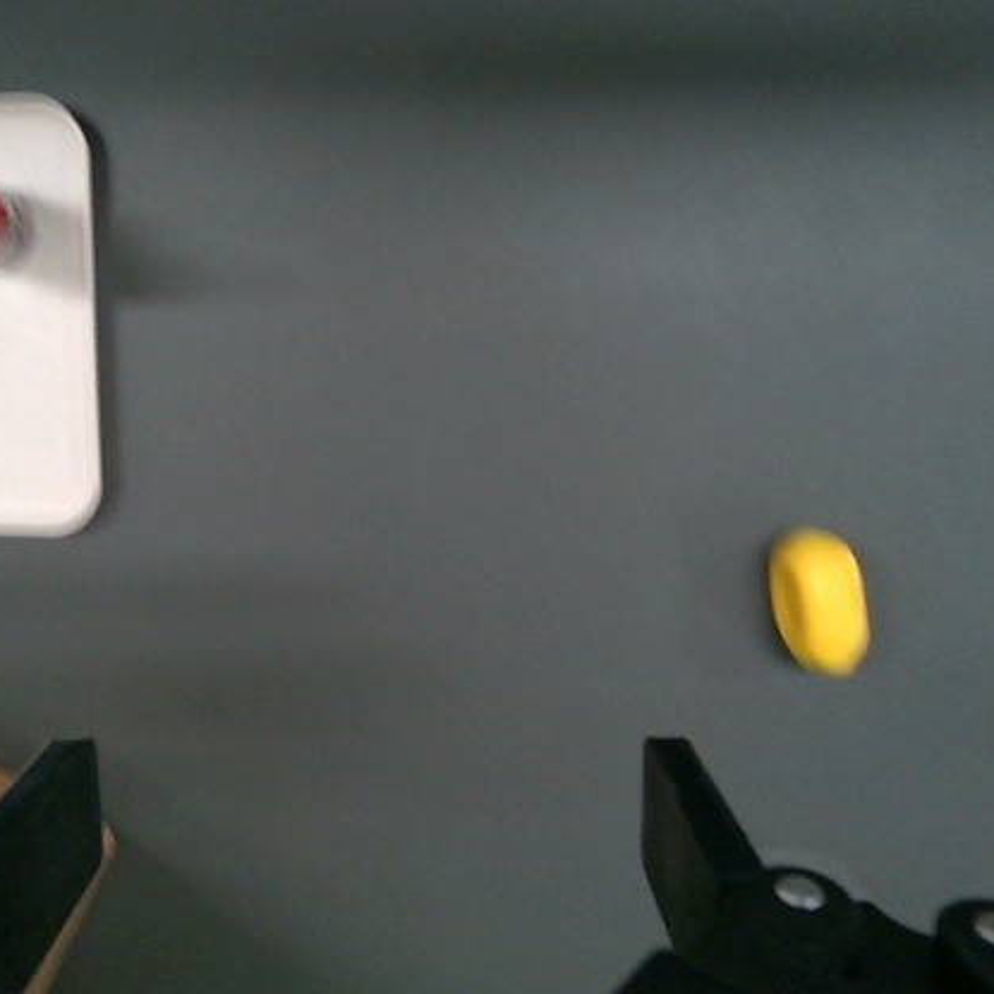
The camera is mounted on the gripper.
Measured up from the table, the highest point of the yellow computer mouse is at 4.8 centimetres.
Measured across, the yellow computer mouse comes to 5.0 centimetres.
